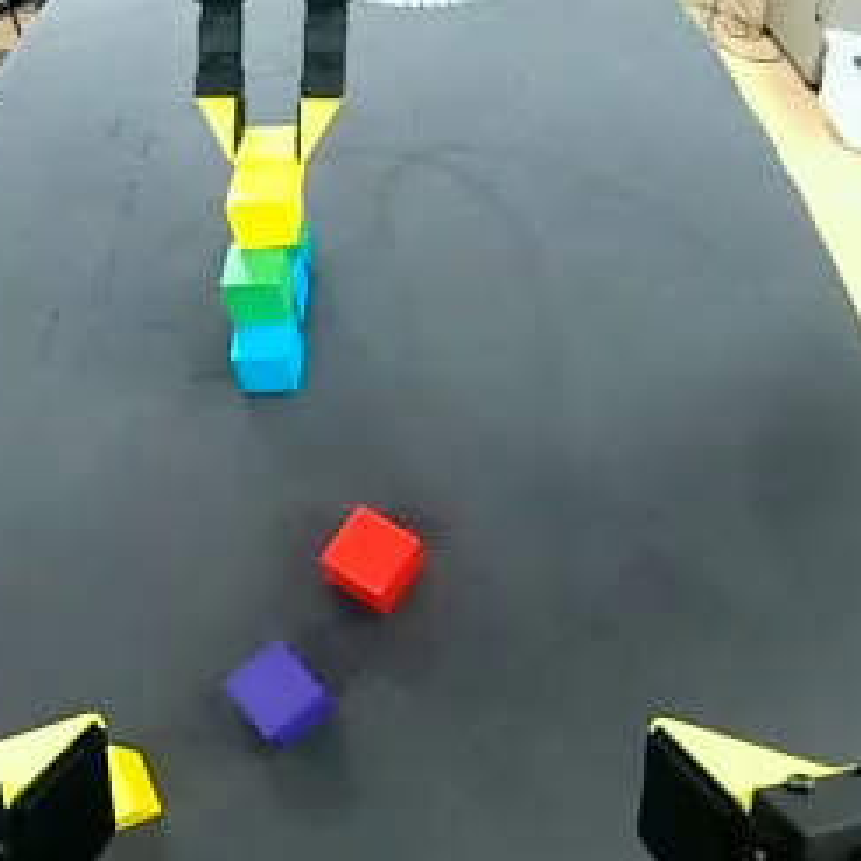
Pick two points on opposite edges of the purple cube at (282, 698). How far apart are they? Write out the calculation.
Physical span ~ 3.6 cm
Opposite edges: (249, 659), (307, 729)
Span in pixels = sqrt((307 - 249)**2 + (729 - 659)**2) = 91 px
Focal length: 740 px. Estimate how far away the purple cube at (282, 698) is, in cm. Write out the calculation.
Depth = focal length * physical span / span in pixels = 740 * 3.6 / 91 = 29.3 cm
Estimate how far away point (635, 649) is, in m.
0.302
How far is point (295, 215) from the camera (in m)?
0.343
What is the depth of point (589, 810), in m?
0.270
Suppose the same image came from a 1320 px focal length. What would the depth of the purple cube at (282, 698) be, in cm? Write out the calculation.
Depth = focal length * physical span / span in pixels = 1320 * 3.6 / 91 = 52.2 cm
